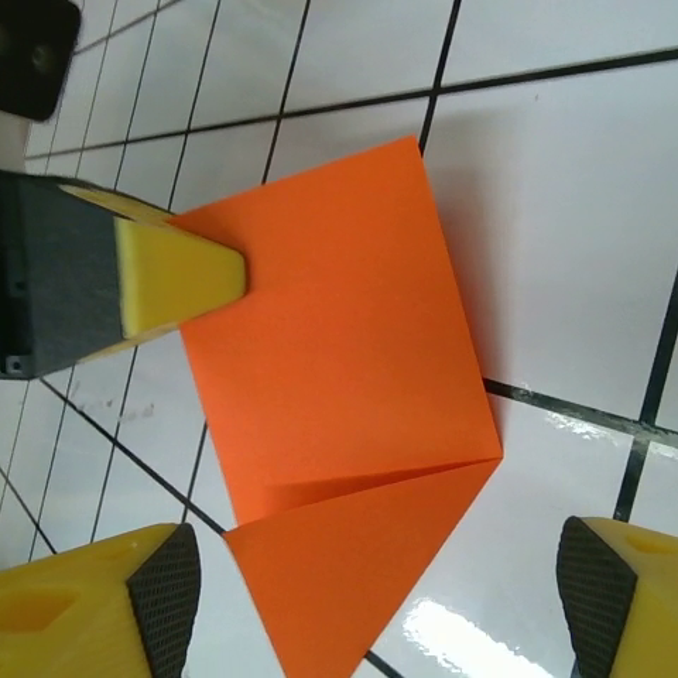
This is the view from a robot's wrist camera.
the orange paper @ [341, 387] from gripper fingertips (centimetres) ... 8.5
